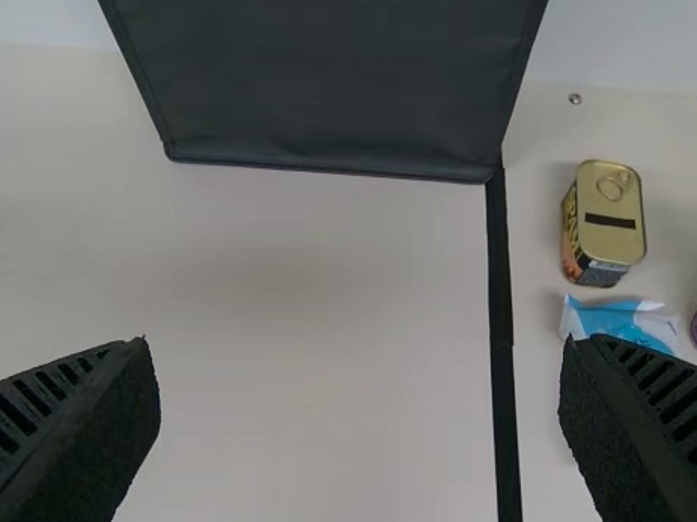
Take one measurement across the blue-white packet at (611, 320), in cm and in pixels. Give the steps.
Real size ≈ 8.4 cm
Endpoints: (563, 314), (678, 330)
Size in the image = √((678 − 563)² + (330 − 314)²) = 116 px
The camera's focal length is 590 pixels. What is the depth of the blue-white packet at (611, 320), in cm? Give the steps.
Distance from the camera = focal length × real size / size in the image = 590 × 8.4 / 116 = 42.7 cm
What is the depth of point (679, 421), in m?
0.084
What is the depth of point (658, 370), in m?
0.099
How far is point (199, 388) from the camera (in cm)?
43.9
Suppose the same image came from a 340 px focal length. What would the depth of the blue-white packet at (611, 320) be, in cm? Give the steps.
Distance from the camera = focal length × real size / size in the image = 340 × 8.4 / 116 = 24.6 cm
